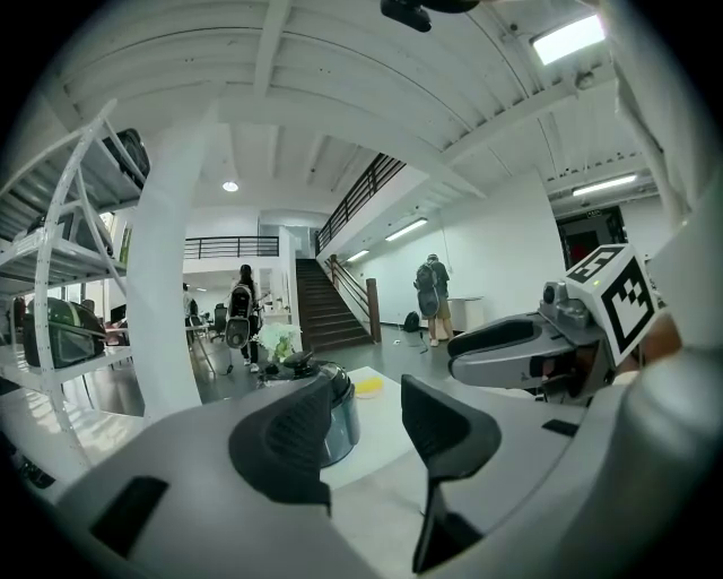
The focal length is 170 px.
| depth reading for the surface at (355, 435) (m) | 0.37 |
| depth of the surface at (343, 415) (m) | 0.35 |
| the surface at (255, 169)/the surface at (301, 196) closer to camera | surface at (255, 169) |
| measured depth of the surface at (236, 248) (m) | 5.58 |
